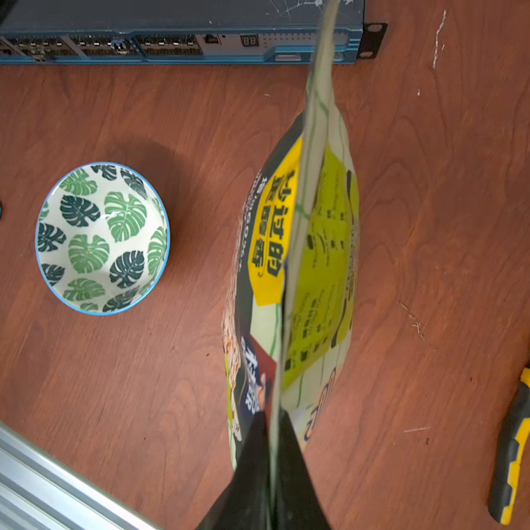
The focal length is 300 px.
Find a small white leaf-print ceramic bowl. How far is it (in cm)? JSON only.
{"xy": [104, 229], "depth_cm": 30.1}
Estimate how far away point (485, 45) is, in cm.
28.4
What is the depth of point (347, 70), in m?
0.30
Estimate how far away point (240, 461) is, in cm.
7.2
